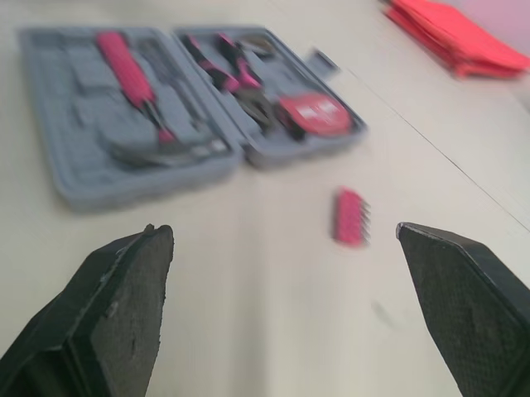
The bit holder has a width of 2.6 cm.
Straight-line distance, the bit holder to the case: 19.2 cm.
